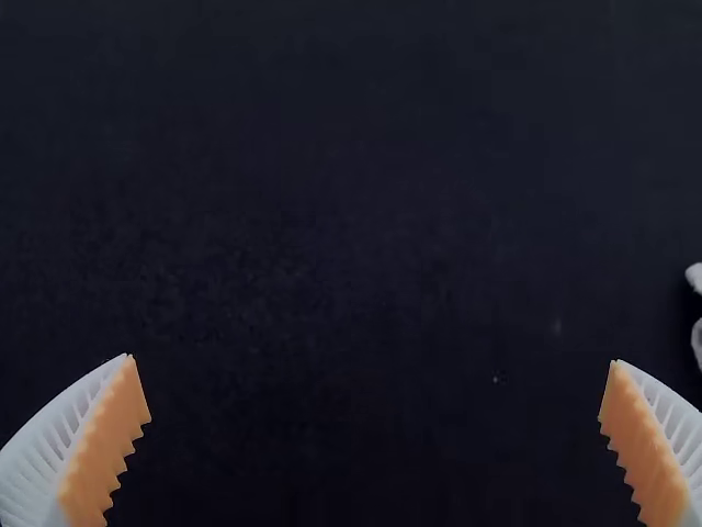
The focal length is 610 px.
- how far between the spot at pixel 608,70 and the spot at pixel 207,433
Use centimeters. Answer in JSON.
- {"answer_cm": 30.1}
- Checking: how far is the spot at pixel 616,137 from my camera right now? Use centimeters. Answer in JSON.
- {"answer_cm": 29.6}
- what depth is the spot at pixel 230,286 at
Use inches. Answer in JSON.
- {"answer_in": 8.3}
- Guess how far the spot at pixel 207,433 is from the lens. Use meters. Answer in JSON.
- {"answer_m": 0.184}
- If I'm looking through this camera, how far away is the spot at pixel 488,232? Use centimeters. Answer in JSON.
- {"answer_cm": 24.5}
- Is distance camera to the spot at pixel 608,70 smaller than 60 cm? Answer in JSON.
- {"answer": true}
